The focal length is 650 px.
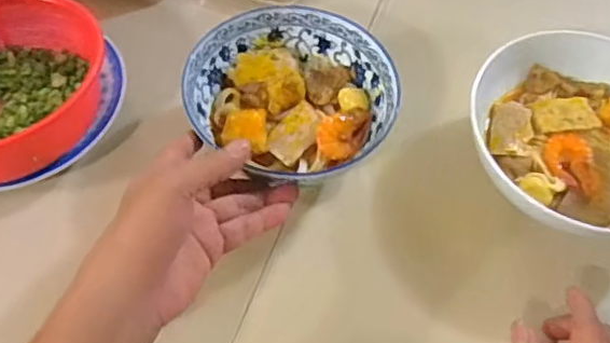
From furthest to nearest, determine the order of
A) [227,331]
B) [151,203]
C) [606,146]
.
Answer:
[606,146] > [227,331] > [151,203]

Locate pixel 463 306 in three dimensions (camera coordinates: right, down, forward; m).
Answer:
(0.125, 0.106, 0.511)

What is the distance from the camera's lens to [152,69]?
0.62 m

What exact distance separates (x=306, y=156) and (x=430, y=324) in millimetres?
162

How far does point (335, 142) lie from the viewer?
519 mm

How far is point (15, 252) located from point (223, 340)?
0.19m

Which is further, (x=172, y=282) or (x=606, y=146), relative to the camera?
(x=606, y=146)

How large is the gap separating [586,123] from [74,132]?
423 mm

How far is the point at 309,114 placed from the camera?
534 millimetres

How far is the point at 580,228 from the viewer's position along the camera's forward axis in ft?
1.64

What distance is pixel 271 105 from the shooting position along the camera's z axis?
1.757 ft

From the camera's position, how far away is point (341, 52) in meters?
0.57

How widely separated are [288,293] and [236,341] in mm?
53

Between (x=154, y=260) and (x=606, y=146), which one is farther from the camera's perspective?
(x=606, y=146)

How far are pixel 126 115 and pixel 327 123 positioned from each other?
19.2cm

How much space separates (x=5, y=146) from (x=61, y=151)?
57 millimetres

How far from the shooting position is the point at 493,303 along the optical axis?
51.5 centimetres

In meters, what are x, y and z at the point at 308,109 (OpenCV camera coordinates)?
(0.003, -0.052, 0.536)

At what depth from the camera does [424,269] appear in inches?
20.64

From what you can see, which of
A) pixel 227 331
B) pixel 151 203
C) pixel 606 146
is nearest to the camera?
pixel 151 203

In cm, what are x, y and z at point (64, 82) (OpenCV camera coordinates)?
(-20.7, -7.6, 55.7)

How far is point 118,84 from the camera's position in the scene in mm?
578
